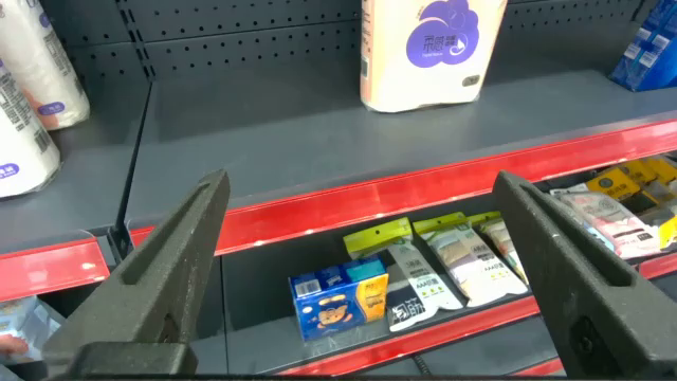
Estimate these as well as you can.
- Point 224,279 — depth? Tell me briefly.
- 29.5 inches, roughly.
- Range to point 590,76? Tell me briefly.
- Roughly 19.8 inches from the viewpoint.
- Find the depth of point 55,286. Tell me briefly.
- It's roughly 11.9 inches from the lens.
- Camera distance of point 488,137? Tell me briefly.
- Depth: 15.2 inches.
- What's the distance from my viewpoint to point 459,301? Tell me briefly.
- It's 27.1 inches away.
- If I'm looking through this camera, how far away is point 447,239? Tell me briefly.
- The depth is 30.6 inches.
